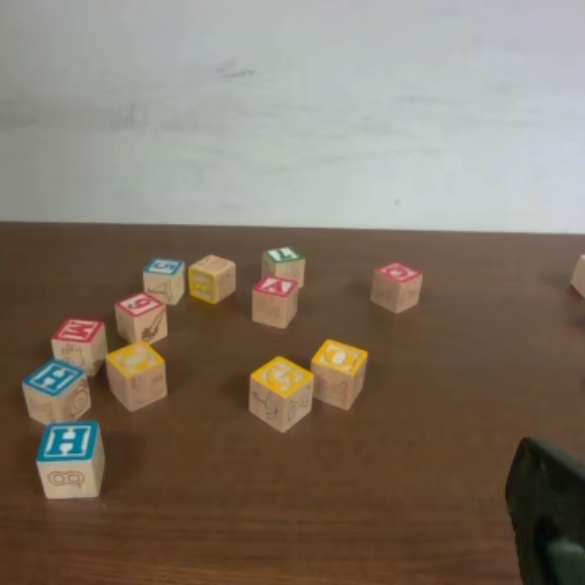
- Please report the left/right offset of the yellow block at 281,374 from the gripper. Measure in cm. No need to be exact.
- For the yellow block at 281,374: 4 cm to the right.
- How far forward must the end effector still travel before its fingertips draw level with the yellow block at 281,374? Measure in cm. No need to be exact.
- Close to 21 cm.
